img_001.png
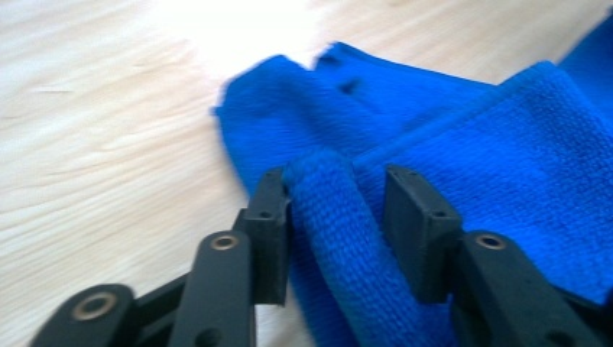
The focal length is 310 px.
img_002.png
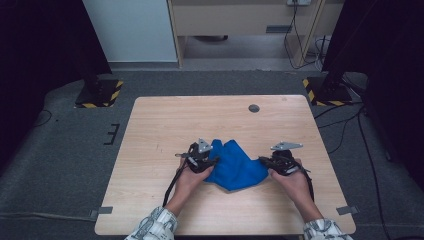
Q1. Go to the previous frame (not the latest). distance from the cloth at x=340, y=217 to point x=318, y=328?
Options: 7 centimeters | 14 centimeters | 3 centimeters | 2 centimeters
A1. 3 centimeters

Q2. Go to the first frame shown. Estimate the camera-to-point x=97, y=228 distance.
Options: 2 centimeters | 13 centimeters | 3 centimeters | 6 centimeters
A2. 13 centimeters

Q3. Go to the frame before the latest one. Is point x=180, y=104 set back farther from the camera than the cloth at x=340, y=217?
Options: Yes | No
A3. Yes

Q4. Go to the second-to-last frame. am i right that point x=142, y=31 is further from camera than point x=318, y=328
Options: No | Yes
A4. Yes

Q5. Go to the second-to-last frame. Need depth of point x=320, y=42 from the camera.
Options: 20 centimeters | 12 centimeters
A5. 20 centimeters

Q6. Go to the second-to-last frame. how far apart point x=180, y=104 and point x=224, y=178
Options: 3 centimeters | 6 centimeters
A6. 6 centimeters

